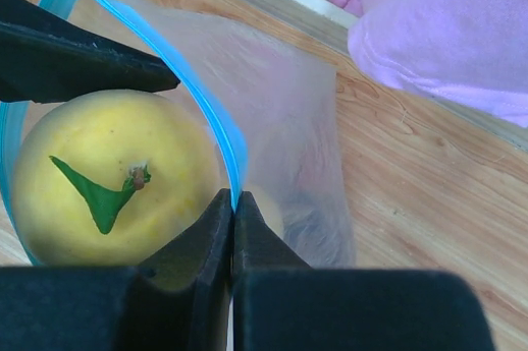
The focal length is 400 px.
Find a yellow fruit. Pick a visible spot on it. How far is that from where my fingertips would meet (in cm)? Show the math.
Where the fingertips would meet: at (235, 201), depth ≈ 14.9 cm
Yellow fruit: at (107, 131), depth ≈ 13.0 cm
Forward = object depth − fingertip depth = 13.0 − 14.9 = -1.9 cm
Right of the fingertips ≈ -4.1 cm
Down from the fingertips ≈ -2.5 cm
Straight-line distance = √(forward² + right² + down²) = √((-1.9)² + (-4.1)² + (-2.5)²) = 5.2 cm
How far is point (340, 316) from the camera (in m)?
0.031
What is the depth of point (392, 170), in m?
0.407
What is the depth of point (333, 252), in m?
0.388
